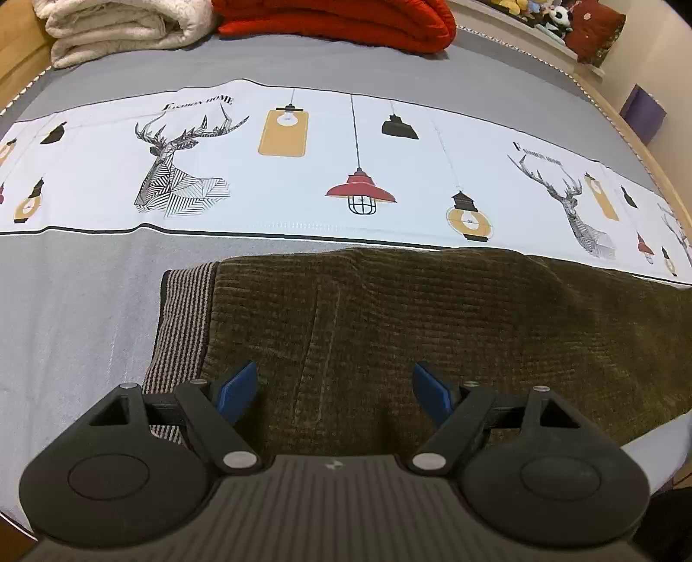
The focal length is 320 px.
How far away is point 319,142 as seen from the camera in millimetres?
398

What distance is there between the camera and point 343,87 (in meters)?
0.487

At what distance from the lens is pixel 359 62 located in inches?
21.76

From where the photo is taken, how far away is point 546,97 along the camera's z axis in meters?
0.679

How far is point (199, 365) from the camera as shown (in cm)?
19.3

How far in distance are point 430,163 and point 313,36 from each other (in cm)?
51.6

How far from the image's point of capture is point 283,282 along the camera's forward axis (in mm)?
232

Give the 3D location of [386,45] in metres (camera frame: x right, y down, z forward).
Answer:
(0.120, -0.603, 0.621)

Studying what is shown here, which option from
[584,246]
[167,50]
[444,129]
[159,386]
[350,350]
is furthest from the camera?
[167,50]

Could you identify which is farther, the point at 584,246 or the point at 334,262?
the point at 584,246

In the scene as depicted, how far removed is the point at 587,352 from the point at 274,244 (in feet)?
1.077

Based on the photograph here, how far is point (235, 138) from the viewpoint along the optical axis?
0.381m

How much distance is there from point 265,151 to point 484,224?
0.955 feet

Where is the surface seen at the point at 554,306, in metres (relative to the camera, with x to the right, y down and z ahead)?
(0.203, 0.015, 0.253)

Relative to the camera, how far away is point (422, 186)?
384 mm

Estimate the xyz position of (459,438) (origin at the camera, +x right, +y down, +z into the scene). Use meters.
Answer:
(0.029, 0.036, 0.068)

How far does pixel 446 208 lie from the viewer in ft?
1.220

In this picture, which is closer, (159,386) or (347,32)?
(159,386)

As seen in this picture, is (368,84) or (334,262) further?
(368,84)

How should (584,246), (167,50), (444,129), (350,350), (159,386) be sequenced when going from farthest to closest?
(167,50)
(444,129)
(584,246)
(350,350)
(159,386)

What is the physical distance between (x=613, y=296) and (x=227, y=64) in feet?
2.404

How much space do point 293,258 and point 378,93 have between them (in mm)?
418

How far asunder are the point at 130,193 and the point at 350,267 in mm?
284
